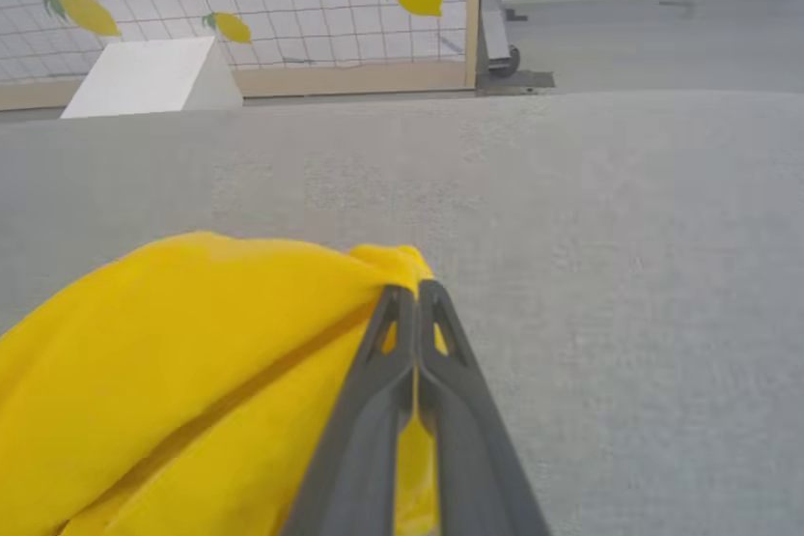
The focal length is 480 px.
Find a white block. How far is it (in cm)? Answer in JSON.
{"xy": [150, 75], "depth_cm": 82.1}
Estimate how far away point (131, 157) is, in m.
0.377
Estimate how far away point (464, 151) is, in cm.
35.2
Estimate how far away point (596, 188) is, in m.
0.321
